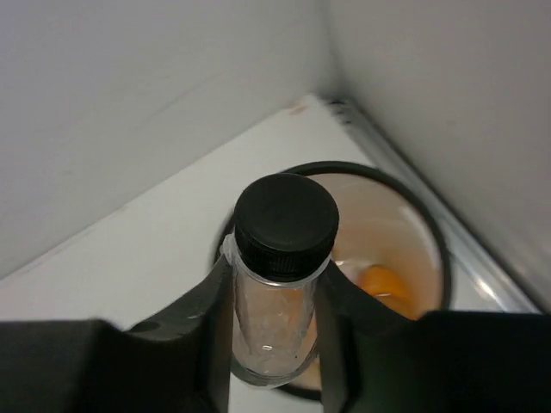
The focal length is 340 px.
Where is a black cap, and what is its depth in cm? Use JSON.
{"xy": [286, 214], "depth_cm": 10.4}
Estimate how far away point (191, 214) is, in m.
0.626
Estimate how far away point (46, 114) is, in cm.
47.6
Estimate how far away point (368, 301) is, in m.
0.090
